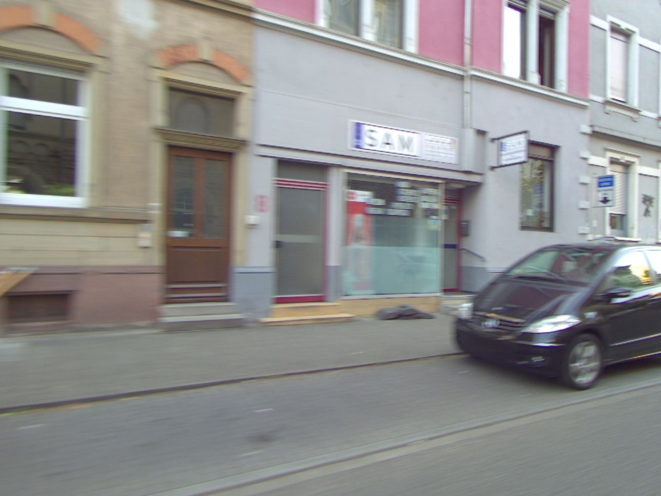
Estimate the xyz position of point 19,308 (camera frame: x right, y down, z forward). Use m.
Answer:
(-4.23, 0.80, 7.05)

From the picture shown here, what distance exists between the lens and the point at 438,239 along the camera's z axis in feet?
34.0

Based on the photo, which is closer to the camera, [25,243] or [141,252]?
[25,243]

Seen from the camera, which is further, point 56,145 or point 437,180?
point 56,145

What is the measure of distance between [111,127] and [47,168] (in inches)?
200

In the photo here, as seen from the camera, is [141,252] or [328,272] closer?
[141,252]

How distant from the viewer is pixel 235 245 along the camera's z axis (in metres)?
8.33

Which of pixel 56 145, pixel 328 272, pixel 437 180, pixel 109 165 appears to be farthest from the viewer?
pixel 56 145

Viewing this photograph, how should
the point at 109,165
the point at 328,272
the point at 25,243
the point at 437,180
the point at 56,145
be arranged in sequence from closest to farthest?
the point at 25,243 → the point at 109,165 → the point at 328,272 → the point at 437,180 → the point at 56,145

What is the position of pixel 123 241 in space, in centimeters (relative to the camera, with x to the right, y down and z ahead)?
(-307, -9, 756)

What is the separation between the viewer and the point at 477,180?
1081cm

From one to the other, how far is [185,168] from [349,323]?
367 cm

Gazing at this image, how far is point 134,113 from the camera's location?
25.0 ft

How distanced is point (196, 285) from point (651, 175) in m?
13.3

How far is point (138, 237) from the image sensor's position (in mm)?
7623

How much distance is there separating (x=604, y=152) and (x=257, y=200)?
9944 millimetres

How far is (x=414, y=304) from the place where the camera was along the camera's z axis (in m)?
10.1

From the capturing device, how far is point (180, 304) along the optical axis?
7.82 m

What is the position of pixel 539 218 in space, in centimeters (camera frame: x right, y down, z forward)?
(532, -73, 1222)

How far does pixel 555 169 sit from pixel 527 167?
2.30 ft

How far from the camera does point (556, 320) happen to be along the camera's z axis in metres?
5.30

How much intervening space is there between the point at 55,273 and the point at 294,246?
371cm

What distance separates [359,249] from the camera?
377 inches
